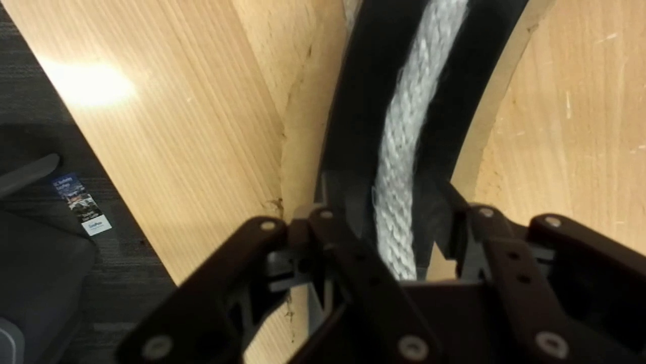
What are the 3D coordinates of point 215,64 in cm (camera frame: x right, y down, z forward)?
(-7.0, -7.6, 23.7)

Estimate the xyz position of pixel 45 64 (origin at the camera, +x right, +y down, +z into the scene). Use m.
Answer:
(-0.181, -0.077, 0.240)

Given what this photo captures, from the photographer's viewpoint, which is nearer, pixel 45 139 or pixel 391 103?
pixel 391 103

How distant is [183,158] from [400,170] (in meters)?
0.160

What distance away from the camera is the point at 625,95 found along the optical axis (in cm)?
25.0

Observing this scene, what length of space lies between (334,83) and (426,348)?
0.443 feet

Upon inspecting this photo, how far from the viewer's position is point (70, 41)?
0.235 m

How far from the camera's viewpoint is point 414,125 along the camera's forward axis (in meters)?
0.162

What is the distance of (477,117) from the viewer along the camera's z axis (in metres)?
0.174

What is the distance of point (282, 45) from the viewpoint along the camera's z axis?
0.762 ft

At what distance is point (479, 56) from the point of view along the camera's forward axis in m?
0.161

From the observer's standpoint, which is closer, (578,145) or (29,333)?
(578,145)

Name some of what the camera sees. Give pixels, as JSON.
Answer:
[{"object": "rope", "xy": [398, 146]}]

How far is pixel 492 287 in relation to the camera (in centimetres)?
8.9

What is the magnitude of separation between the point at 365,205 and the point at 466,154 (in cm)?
5.6

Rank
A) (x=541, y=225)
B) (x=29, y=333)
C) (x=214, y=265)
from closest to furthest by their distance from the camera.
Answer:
(x=214, y=265), (x=541, y=225), (x=29, y=333)

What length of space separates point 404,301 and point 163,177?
226mm

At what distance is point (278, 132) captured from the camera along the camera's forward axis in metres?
0.250
